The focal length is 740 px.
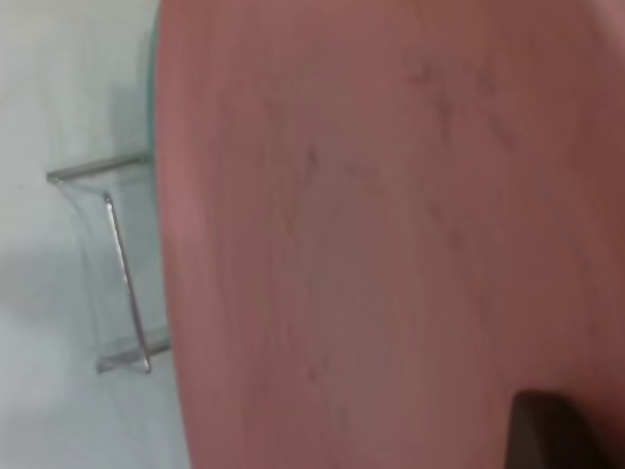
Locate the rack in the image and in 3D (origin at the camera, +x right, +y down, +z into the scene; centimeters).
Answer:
(123,270), at (-8.6, 1.7, 34.0)

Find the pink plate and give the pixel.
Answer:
(399, 244)

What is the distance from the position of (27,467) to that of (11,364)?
0.151 ft

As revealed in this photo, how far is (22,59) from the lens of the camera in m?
0.326

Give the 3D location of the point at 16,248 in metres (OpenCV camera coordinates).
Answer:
(-0.128, 0.006, 0.323)

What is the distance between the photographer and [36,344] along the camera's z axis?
1.067 feet

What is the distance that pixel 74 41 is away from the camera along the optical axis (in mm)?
336

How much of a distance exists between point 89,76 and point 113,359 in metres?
0.128

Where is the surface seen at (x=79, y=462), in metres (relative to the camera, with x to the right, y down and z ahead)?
(-0.105, 0.102, 0.332)

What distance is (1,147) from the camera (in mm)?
322

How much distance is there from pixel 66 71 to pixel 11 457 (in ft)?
0.560

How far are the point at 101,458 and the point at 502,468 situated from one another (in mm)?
243

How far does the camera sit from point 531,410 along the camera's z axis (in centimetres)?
11.7

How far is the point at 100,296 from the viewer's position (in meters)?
0.337

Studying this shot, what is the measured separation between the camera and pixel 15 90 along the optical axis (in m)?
0.325

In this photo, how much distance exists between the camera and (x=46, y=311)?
12.88 inches
